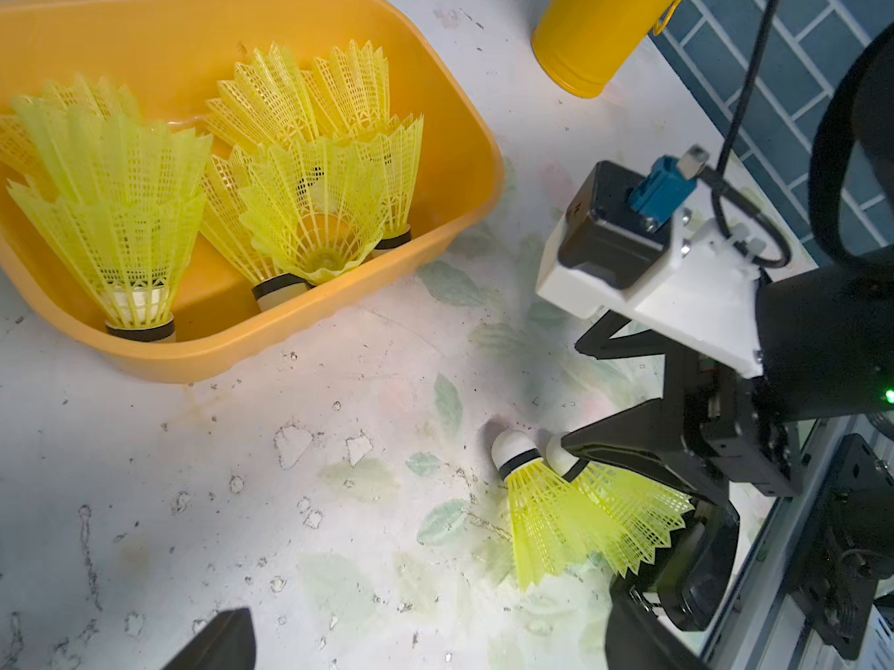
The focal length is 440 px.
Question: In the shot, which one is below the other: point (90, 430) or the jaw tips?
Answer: the jaw tips

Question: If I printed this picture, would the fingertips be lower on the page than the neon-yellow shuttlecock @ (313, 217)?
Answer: yes

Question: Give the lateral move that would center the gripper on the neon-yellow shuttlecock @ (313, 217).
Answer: left by 5.9 cm

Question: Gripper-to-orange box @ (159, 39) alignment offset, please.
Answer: left by 13.6 cm, then up by 12.3 cm

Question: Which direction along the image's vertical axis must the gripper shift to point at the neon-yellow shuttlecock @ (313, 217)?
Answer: up

